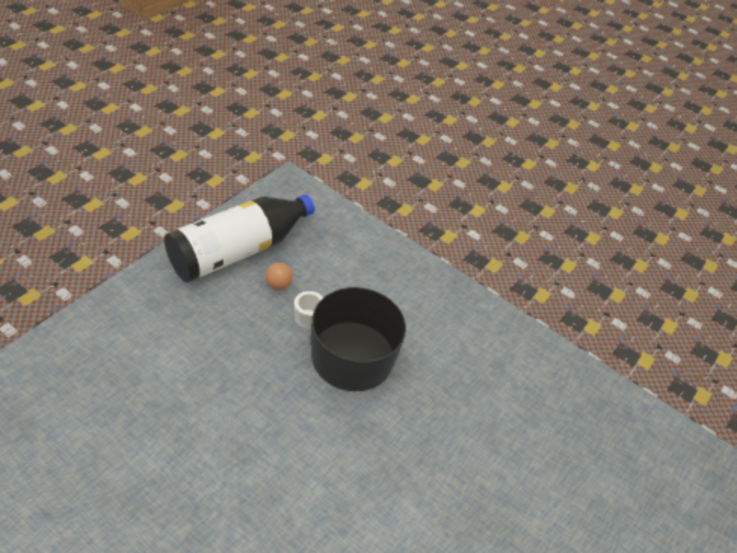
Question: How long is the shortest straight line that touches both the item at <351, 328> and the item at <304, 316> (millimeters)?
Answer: 6 mm

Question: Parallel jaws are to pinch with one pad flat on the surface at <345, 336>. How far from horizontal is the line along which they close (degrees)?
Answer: 90°

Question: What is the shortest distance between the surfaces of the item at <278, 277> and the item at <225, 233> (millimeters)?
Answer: 31 mm

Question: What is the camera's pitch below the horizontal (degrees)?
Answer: 47°

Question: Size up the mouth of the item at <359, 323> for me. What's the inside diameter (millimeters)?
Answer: 109 mm

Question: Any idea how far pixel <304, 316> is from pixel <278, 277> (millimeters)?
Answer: 68 mm

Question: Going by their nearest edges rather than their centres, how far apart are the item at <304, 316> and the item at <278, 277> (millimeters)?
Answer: 31 mm

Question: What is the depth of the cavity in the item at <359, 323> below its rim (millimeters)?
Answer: 64 mm

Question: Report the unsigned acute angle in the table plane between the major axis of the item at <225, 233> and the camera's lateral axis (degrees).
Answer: 38°

